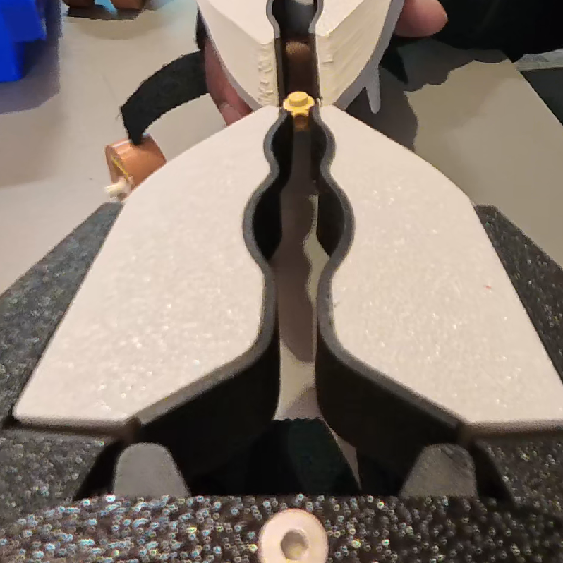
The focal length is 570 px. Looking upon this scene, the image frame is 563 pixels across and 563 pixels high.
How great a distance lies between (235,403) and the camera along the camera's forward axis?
0.07 m

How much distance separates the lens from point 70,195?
256 mm

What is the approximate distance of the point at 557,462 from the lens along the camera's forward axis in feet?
0.21

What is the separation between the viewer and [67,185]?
10.24 inches

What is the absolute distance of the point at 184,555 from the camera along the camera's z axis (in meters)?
0.06

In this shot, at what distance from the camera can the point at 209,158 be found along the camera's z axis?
4.09 inches

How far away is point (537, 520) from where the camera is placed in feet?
0.18

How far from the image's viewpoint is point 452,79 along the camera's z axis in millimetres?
325
